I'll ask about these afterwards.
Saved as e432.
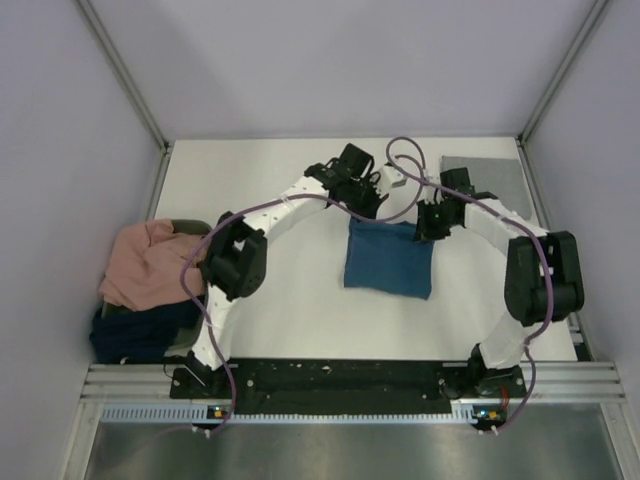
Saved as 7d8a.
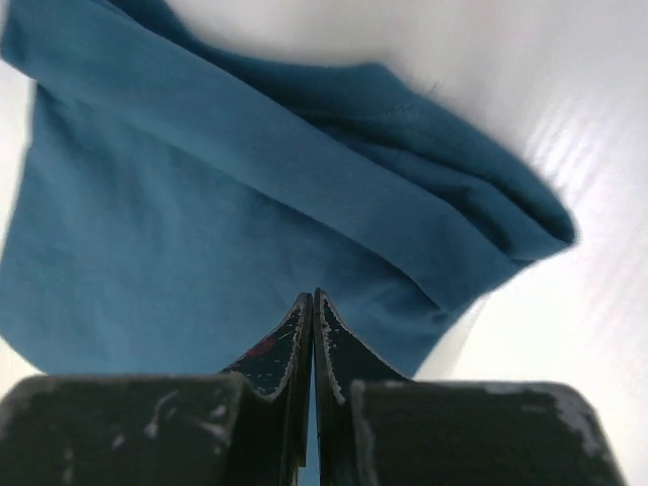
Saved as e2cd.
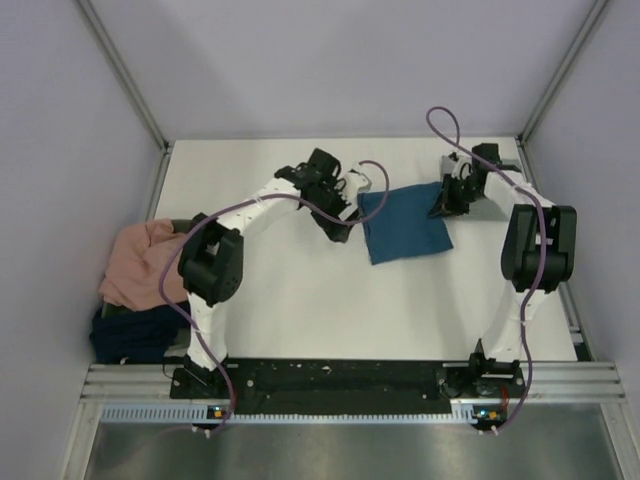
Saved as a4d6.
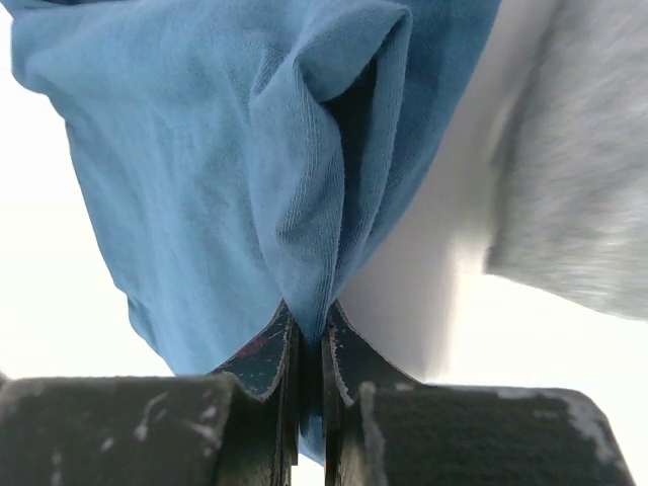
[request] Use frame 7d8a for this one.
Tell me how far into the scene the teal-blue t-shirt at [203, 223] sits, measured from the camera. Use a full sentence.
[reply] The camera sees the teal-blue t-shirt at [203, 223] at a depth of 17.4 centimetres.
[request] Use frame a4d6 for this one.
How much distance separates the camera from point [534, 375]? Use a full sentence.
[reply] Point [534, 375] appears at a camera distance of 16.7 centimetres.
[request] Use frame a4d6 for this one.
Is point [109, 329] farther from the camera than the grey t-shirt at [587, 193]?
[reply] yes
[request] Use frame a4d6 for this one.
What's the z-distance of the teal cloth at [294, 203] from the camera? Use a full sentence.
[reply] Looking through the camera, the teal cloth at [294, 203] is about 10.5 centimetres away.
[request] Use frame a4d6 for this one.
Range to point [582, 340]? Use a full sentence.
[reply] The range from the camera to point [582, 340] is 15.1 centimetres.
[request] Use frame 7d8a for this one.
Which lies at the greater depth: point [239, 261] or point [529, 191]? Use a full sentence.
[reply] Of point [239, 261] and point [529, 191], the one sitting further away is point [239, 261].
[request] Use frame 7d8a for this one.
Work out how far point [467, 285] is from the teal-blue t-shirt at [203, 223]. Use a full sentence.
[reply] A straight line from point [467, 285] to the teal-blue t-shirt at [203, 223] would be 11.3 centimetres long.
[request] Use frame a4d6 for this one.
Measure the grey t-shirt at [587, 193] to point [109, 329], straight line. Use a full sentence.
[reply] Taking depth into account, the grey t-shirt at [587, 193] and point [109, 329] are 35.5 centimetres apart.
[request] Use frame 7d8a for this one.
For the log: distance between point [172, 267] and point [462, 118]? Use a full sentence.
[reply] Point [172, 267] and point [462, 118] are 14.1 centimetres apart.
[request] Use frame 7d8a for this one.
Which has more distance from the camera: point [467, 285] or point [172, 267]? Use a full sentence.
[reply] Comparing point [467, 285] and point [172, 267], the more distant object is point [172, 267].
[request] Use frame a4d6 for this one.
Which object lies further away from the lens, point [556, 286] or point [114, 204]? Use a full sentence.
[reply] For point [556, 286] versus point [114, 204], the deeper object is point [114, 204].
